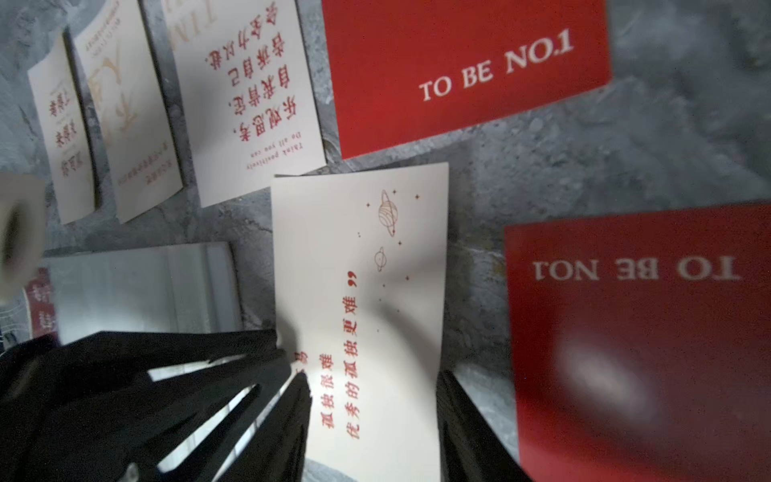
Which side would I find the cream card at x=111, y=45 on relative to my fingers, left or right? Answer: left
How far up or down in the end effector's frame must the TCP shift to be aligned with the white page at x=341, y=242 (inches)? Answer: up: 1.1 in
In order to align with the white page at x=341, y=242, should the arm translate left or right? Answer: left
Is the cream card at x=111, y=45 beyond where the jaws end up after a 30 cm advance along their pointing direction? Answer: no
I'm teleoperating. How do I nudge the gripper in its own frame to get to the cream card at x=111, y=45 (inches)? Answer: left: 7.8 in; up: 4.6 in; forward: 6.9 in
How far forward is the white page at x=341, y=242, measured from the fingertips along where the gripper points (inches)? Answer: 2.0 in
